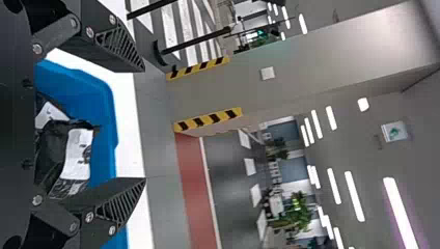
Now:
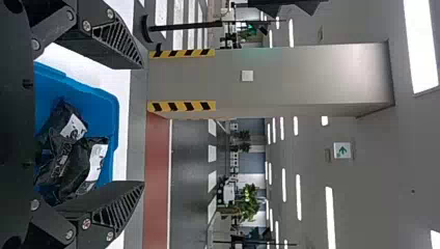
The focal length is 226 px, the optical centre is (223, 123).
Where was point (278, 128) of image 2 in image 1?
[313, 126]
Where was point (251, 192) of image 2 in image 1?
[300, 200]
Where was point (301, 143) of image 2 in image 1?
[343, 136]
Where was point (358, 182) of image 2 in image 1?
[424, 163]
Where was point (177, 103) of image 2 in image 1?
[202, 117]
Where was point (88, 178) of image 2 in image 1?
[66, 176]
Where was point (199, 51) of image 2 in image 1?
[214, 61]
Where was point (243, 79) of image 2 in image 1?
[264, 78]
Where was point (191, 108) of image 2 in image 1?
[217, 119]
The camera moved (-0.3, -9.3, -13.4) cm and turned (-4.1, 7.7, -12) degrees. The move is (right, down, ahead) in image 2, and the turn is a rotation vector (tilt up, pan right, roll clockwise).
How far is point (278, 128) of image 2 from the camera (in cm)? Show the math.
Same point in image 1: (313, 126)
Lens distortion: small
With the camera's turn undone = (313, 126) rotated by (4.1, -7.7, 12) degrees = (279, 125)
Parallax in y = 125 - 128 = -3 px, too small to triangulate
Depth by eye: about 896.6 cm
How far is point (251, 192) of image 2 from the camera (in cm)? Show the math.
Same point in image 1: (300, 200)
Lens distortion: small
With the camera's turn undone = (300, 200) rotated by (4.1, -7.7, 12) degrees = (251, 191)
Parallax in y = 191 - 192 = -1 px, too small to triangulate
Depth by eye: about 1018.3 cm
